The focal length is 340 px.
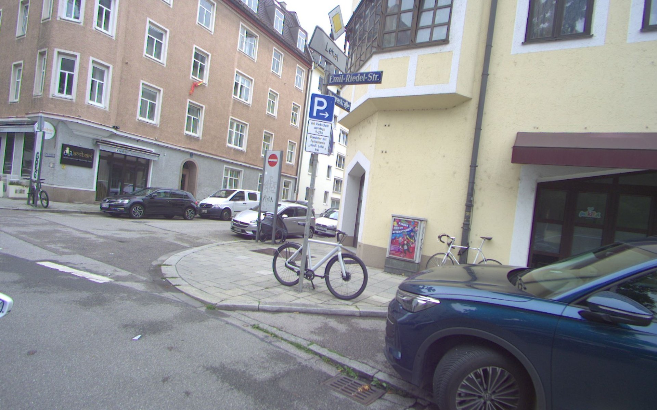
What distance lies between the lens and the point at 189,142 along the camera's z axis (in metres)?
21.7

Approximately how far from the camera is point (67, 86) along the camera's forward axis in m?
15.9

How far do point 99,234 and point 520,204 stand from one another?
34.9 feet

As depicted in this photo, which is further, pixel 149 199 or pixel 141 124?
pixel 141 124

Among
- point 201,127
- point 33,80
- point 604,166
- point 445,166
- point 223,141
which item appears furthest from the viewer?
point 223,141

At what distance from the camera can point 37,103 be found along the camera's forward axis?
15.8 m

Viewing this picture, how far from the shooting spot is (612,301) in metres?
2.11

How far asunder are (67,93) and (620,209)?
2111 centimetres

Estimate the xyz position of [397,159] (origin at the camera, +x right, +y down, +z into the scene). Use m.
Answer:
(1.65, -1.29, 8.30)

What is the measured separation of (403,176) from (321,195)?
2849cm

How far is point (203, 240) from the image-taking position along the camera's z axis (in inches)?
429

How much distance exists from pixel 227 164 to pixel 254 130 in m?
3.83

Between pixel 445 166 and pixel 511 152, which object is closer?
pixel 511 152

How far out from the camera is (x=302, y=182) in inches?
1304

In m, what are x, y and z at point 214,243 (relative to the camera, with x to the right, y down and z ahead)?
(-3.67, 0.88, 10.74)

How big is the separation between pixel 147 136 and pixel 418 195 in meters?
17.3

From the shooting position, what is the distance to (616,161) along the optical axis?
5.63 m

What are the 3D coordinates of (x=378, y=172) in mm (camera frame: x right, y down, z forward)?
(1223, -1031, 8556)

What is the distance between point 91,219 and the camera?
40.8ft

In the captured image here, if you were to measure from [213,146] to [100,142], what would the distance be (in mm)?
7283

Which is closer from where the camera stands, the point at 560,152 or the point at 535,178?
the point at 560,152

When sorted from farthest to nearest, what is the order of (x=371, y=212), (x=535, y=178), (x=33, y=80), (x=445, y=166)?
(x=33, y=80) > (x=371, y=212) > (x=445, y=166) > (x=535, y=178)

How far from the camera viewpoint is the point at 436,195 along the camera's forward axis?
782cm
